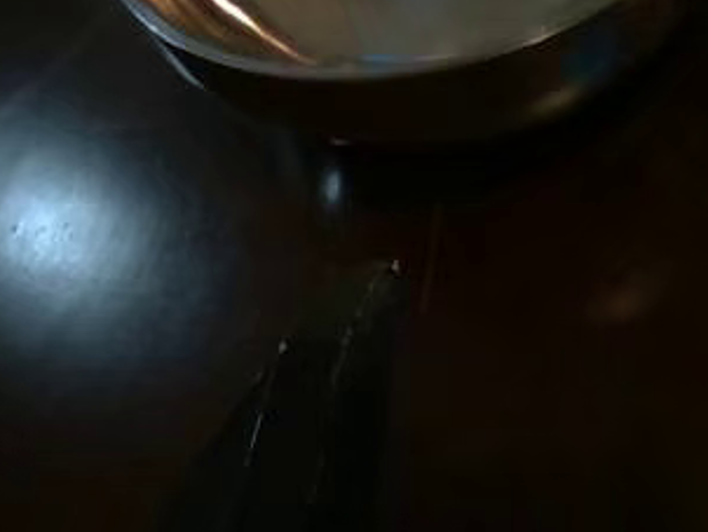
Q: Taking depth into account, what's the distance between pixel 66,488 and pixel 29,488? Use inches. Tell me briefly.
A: Roughly 0.4 in.
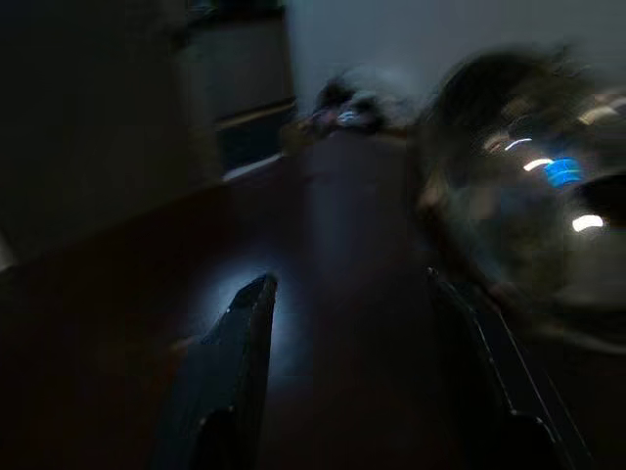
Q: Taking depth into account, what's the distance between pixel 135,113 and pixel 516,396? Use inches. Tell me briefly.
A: Roughly 38.1 in.
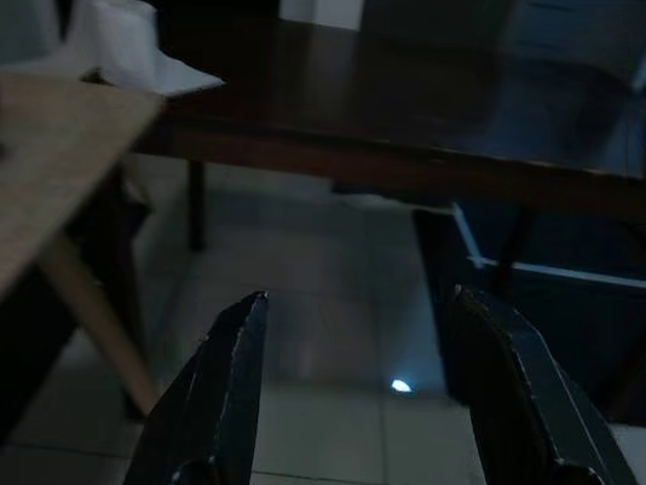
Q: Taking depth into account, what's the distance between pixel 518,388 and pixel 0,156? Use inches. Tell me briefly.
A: Roughly 18.9 in.
